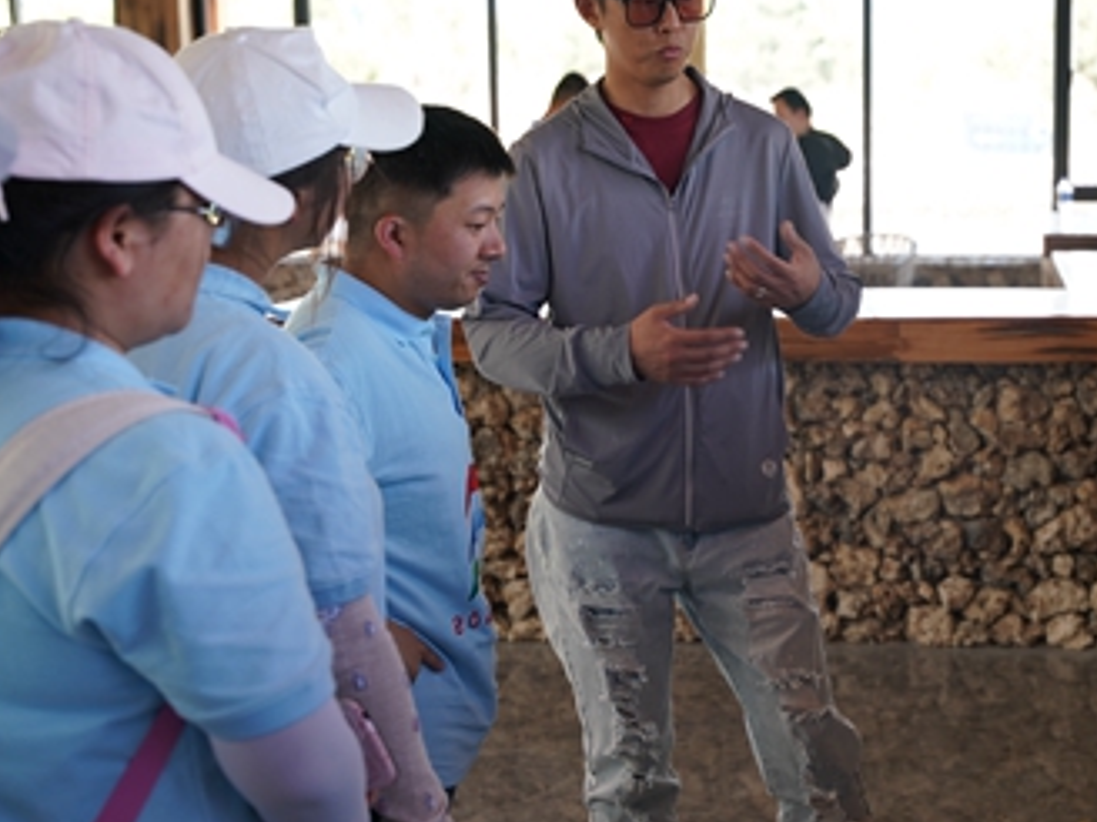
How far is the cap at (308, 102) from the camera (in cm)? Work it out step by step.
Opposite edges: (204, 104), (420, 104)
True size ≈ 21.1 cm
Apparent size = 420 − 204 = 216 px
Focal length ≈ 2370 px
Depth = focal length × true size ÷ apparent size = 2370 × 21.1 ÷ 216 = 231.5 cm
